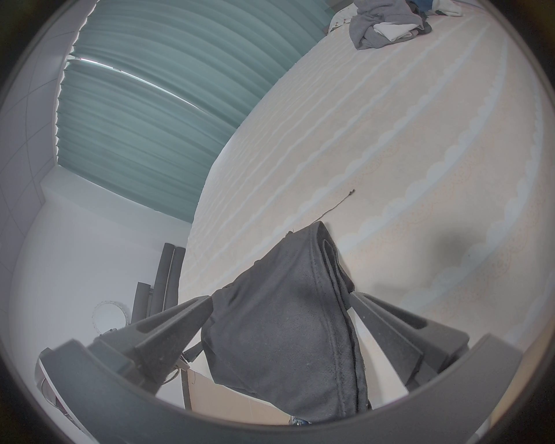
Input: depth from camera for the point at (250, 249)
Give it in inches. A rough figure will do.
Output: ~11 inches
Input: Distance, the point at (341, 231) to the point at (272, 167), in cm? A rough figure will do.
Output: ~23 centimeters
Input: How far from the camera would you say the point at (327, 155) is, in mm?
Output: ~208 millimeters
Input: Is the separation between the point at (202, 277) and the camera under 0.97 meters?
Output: yes
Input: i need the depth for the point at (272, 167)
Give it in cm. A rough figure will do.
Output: ~33 centimeters
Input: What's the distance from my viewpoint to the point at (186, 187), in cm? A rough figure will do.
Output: ~181 centimeters
